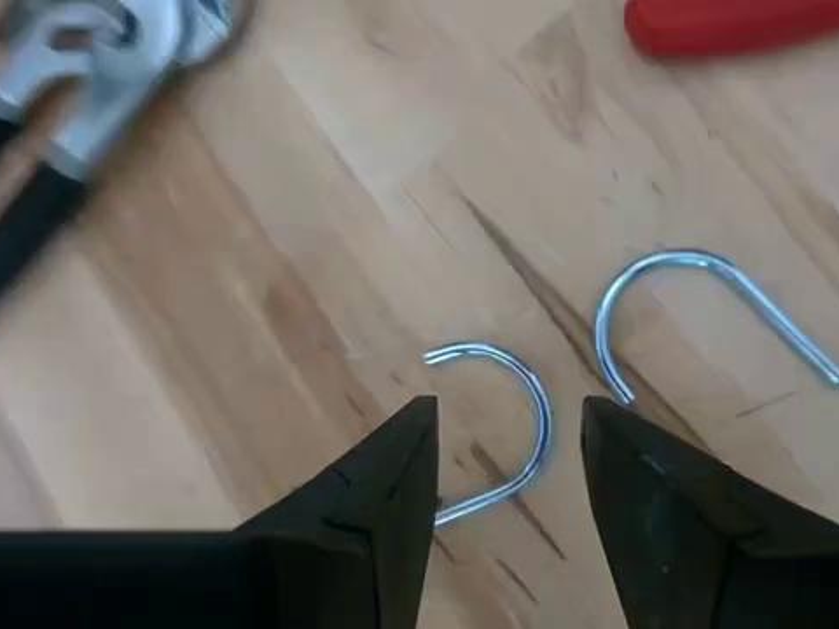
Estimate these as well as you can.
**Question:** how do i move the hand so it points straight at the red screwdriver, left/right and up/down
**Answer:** 0.041 meters to the right, 0.074 meters up

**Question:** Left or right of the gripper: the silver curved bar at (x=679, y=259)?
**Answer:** Right

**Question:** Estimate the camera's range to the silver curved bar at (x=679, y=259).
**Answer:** Approximately 0.139 meters

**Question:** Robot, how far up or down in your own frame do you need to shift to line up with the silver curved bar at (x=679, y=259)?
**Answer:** 0.020 meters up

